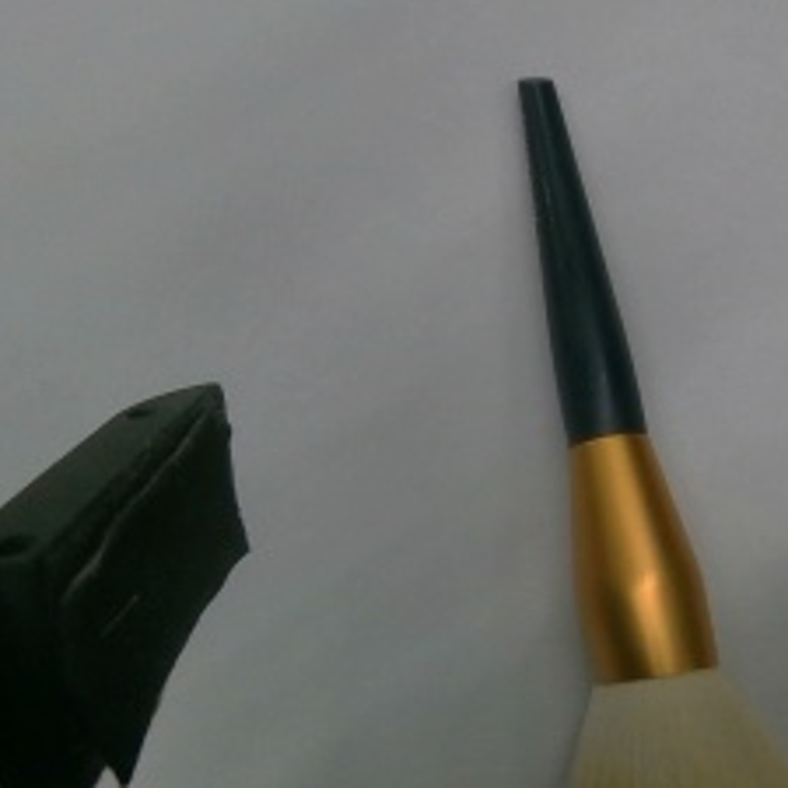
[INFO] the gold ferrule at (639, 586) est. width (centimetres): 2.4
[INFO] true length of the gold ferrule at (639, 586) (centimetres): 4.7
